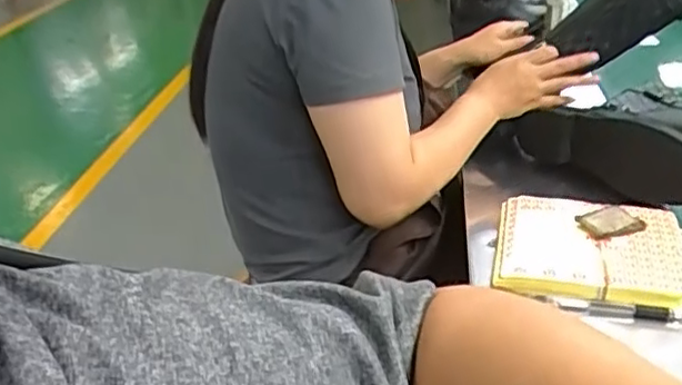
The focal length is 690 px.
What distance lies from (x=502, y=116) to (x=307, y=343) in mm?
778

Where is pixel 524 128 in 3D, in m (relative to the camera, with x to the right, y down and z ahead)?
(0.262, -0.091, 0.989)

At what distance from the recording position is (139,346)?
19.0cm

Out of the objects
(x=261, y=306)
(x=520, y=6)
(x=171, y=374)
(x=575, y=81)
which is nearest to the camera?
(x=171, y=374)

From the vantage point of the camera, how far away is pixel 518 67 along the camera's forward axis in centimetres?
97.7

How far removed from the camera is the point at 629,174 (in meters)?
0.872

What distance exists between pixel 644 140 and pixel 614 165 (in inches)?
2.17

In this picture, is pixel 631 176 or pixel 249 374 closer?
pixel 249 374

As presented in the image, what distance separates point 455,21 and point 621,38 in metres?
0.884

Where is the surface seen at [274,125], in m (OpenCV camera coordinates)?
(-0.073, -0.074, 0.762)

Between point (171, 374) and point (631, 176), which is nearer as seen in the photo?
point (171, 374)

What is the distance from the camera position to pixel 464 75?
3.683 feet

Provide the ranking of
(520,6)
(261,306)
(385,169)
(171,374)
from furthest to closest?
1. (520,6)
2. (385,169)
3. (261,306)
4. (171,374)

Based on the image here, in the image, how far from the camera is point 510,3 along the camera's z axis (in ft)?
5.624

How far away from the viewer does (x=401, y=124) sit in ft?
2.558

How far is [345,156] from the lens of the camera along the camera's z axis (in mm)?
772

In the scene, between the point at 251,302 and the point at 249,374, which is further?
the point at 251,302

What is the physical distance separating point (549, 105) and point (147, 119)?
215.2cm

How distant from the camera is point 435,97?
99.7 cm

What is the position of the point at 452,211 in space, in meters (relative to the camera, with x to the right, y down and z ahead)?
(0.152, 0.027, 0.947)

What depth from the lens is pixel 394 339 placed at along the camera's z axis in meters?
0.255

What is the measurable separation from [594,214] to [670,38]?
5.661 ft

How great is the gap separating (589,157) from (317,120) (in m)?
0.379
